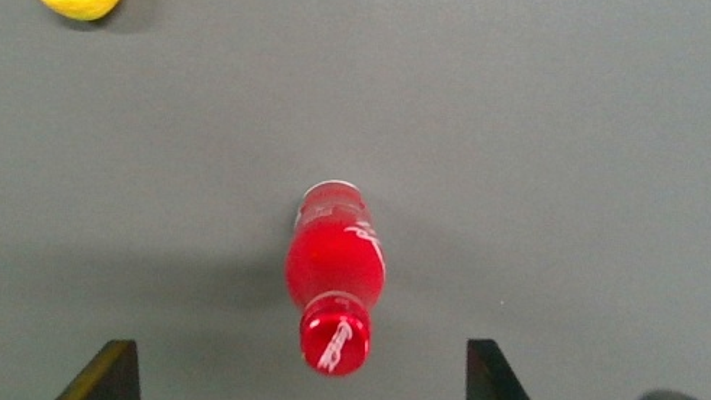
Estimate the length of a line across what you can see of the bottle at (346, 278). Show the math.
Actual size ~ 4.6 cm
Endpoints: (285, 278), (384, 278)
Size in the image = 384 - 285 = 99 px
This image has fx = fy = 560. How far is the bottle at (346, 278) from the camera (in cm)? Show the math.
Distance from the camera = focal length * actual size / size in the image = 560 * 4.6 / 99 = 26.0 cm
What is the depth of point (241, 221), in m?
0.389
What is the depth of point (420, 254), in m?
0.395
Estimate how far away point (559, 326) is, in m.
0.407
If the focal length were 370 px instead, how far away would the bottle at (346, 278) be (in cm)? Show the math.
Distance from the camera = focal length * actual size / size in the image = 370 * 4.6 / 99 = 17.2 cm
